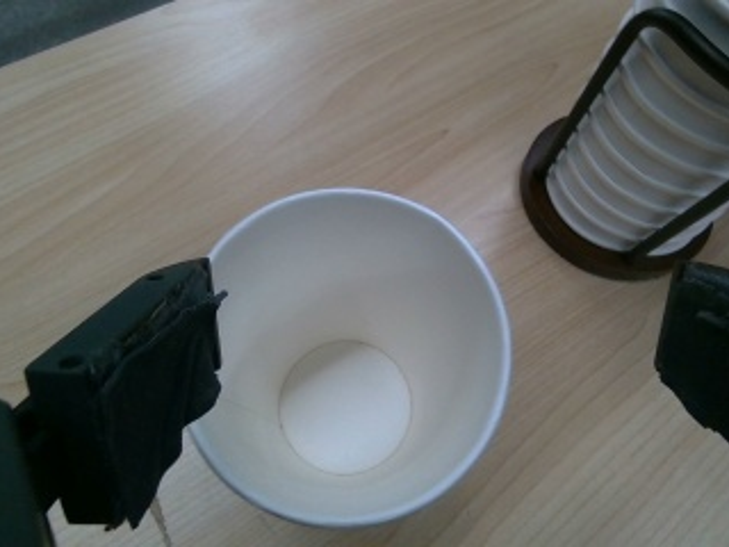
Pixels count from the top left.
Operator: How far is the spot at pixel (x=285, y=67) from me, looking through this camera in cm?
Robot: 31.4
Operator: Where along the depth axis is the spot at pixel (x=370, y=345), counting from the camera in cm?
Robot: 23.5
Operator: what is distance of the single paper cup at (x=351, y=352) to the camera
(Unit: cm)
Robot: 23.6
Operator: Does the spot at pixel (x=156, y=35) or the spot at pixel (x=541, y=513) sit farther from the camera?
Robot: spot at pixel (x=156, y=35)
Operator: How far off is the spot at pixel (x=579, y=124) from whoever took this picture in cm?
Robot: 22.0
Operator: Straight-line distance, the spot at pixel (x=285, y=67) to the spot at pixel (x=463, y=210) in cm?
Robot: 14.7
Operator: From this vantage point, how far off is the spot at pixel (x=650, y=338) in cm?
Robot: 24.3
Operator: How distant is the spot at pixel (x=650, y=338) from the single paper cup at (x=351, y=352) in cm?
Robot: 15.1
